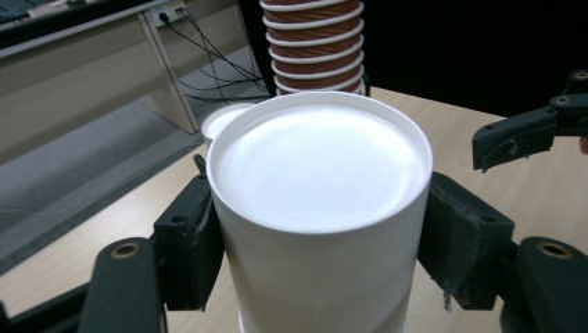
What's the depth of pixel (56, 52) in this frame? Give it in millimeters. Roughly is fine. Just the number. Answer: 1153
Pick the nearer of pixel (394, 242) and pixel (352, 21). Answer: pixel (394, 242)
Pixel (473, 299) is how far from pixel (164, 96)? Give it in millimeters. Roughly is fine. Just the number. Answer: 1818
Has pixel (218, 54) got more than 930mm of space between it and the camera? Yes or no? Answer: Yes.
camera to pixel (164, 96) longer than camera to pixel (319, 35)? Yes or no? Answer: Yes.
